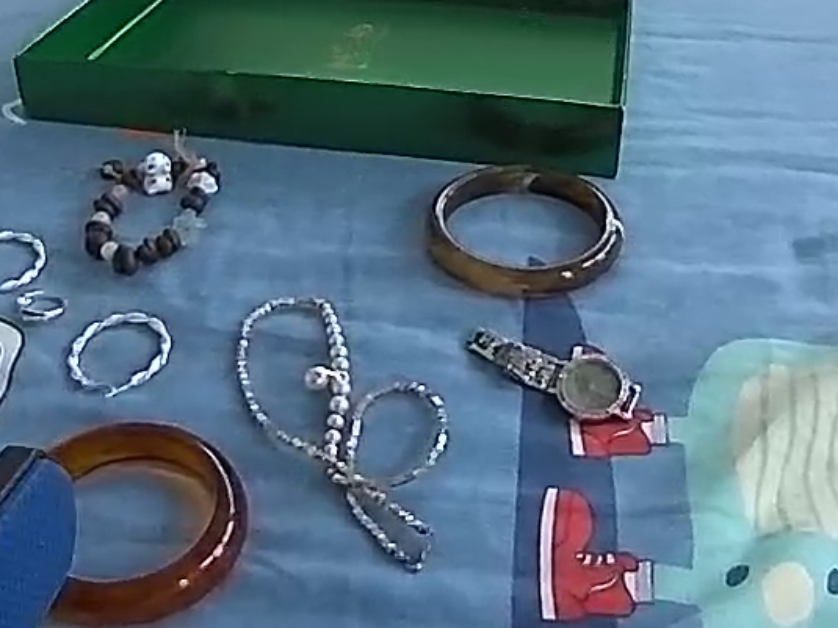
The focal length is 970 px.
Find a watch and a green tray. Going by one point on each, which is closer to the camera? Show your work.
Watch: pixel (589, 382), depth ≈ 31.4 cm
Green tray: pixel (293, 36), depth ≈ 53.7 cm
Compare the depths: 31.4 < 53.7
Closer to the camera: watch
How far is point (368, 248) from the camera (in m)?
0.375
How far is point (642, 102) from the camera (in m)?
0.485
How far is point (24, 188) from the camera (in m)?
0.407
